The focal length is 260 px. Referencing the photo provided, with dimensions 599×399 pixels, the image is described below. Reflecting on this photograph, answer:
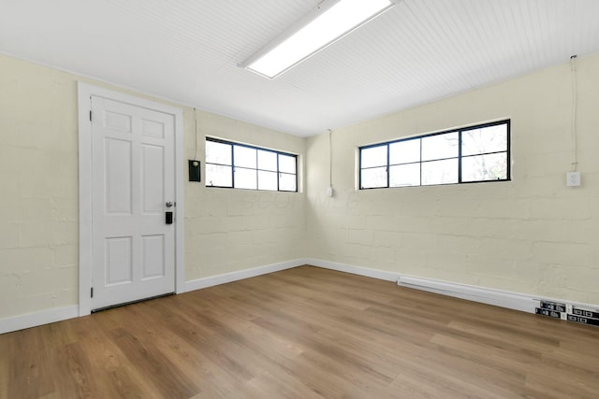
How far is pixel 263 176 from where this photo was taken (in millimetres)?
4543

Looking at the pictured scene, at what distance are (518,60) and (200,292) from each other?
14.4 ft

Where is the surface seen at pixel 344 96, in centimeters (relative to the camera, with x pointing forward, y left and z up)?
(335, -58, 132)

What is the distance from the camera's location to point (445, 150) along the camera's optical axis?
11.6ft

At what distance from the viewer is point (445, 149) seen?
3521 millimetres

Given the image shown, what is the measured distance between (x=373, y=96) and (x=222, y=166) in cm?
237

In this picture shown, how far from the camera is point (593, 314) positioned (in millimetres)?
2398

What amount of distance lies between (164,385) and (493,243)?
3450 mm

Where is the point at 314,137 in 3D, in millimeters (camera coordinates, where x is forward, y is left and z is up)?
(5055, -280, 1192)

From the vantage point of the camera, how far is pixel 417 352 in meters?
1.96

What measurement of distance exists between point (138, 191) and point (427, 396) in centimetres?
330

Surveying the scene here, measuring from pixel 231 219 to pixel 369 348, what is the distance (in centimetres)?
266

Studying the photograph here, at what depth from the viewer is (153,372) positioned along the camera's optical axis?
68.5 inches

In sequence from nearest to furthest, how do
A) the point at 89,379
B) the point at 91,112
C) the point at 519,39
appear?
1. the point at 89,379
2. the point at 519,39
3. the point at 91,112

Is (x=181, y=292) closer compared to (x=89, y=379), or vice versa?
(x=89, y=379)

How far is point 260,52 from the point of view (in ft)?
7.61

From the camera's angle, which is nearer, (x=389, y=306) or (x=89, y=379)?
(x=89, y=379)

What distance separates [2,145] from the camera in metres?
2.34

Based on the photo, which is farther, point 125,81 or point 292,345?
point 125,81

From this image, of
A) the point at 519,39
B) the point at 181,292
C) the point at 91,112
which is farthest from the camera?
the point at 181,292

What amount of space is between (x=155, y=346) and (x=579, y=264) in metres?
3.92

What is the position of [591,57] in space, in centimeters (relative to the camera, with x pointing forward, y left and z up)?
(248, -277, 135)

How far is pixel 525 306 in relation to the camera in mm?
2730
